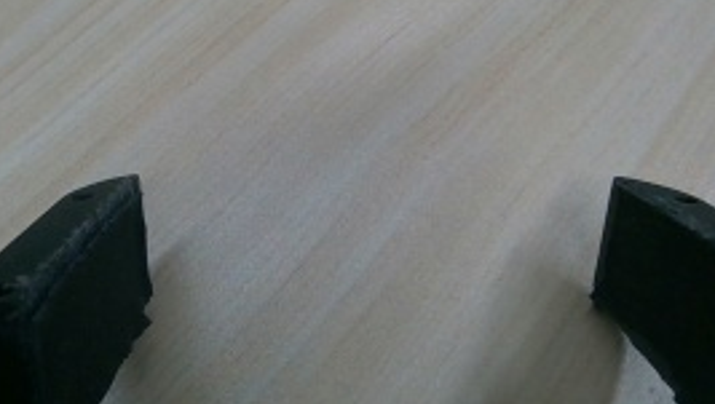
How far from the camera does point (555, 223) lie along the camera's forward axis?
0.377 feet

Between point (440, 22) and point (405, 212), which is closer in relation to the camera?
point (405, 212)

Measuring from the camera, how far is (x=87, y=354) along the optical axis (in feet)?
0.23

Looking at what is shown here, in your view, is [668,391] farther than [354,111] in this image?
No

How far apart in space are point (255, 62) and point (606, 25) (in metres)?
0.08

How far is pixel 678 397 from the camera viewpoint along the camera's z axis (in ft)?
0.26

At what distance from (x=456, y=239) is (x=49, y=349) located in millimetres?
73

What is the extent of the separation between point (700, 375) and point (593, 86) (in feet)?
0.23

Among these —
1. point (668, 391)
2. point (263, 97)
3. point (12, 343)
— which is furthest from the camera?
point (263, 97)

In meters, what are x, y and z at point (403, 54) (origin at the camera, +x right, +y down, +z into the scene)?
(0.010, -0.033, 0.130)

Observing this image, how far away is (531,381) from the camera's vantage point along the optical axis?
10.2cm

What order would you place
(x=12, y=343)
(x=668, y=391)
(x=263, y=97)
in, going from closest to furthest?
(x=12, y=343) → (x=668, y=391) → (x=263, y=97)

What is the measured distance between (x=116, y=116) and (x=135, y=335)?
0.05 meters

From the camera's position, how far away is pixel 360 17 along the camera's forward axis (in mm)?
134

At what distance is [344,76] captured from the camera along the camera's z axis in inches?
5.00

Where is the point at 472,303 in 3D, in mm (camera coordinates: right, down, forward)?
(21, 18, 108)

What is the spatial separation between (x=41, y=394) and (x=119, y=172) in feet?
0.20

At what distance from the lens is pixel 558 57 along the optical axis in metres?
0.13

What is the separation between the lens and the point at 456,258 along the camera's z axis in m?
0.11

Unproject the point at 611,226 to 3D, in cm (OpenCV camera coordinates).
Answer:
(3.8, 0.4, 9.0)

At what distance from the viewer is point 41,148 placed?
11.5 centimetres

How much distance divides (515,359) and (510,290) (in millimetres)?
12
